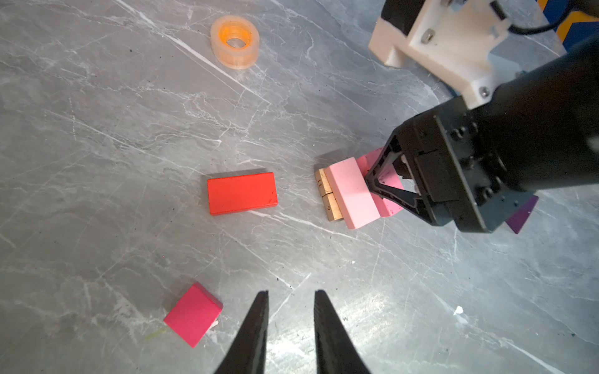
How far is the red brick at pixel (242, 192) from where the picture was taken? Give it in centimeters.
19.0 centimeters.
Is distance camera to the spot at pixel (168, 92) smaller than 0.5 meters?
Yes.
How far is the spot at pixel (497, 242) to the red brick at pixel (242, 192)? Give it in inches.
12.2 inches.
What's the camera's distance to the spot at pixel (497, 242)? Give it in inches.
10.1 inches.
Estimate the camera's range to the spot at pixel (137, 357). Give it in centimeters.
15.8 centimeters.
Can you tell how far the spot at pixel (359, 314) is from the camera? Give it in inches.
7.9 inches.
